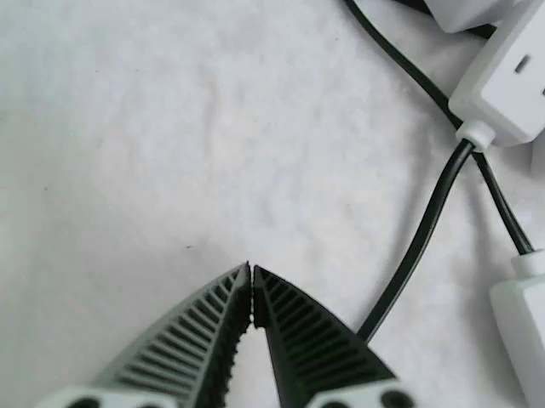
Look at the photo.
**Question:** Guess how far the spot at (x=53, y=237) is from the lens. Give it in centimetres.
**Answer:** 12.9 cm

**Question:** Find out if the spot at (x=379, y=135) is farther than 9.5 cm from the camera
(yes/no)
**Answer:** yes

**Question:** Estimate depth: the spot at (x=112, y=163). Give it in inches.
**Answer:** 5.2 in

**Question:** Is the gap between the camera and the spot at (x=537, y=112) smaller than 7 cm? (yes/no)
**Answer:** no

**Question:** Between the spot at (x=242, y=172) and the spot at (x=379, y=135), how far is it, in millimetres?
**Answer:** 48 mm

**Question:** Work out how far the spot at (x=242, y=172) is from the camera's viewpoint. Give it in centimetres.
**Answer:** 13.1 cm

